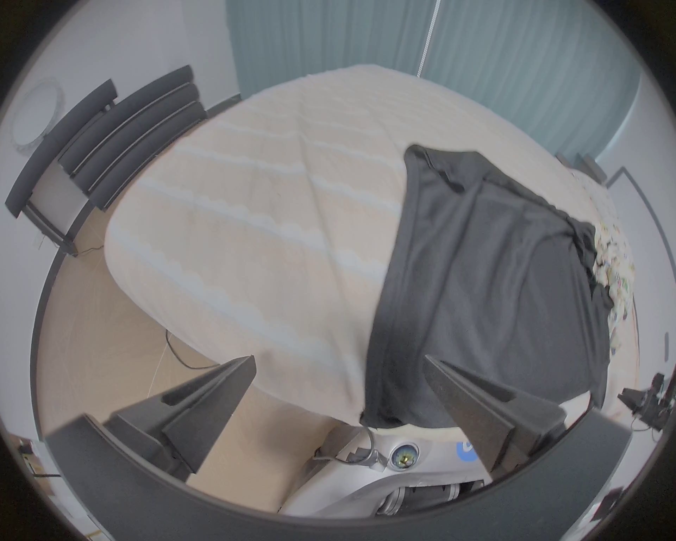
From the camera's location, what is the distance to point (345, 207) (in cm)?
17.1

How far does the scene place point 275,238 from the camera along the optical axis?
15.0 cm

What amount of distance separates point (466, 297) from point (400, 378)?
0.091m

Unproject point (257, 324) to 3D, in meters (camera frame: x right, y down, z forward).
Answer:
(-0.058, 0.040, 0.124)

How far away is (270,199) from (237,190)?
4.5cm

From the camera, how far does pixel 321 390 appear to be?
117 mm

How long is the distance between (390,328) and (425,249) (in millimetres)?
81

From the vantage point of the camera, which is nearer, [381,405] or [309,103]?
[381,405]

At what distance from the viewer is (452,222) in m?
0.174

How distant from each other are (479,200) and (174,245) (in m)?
0.357

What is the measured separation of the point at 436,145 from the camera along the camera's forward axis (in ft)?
0.824

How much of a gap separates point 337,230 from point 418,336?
10.9cm

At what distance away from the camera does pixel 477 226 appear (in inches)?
6.88

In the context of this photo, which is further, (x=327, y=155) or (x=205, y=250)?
(x=327, y=155)

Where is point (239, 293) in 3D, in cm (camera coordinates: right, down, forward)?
(-7.5, 1.8, 13.0)

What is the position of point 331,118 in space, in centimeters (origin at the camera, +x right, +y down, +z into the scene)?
(-1.0, -26.3, 26.0)

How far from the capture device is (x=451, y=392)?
6.1 centimetres

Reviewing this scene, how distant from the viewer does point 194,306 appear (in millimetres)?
126

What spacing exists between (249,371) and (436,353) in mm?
129

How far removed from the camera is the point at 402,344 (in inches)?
4.90

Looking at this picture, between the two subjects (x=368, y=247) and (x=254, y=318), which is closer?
(x=254, y=318)

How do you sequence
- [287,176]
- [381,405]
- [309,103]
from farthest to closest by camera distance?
[309,103], [287,176], [381,405]

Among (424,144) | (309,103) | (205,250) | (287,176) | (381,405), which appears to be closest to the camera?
(381,405)
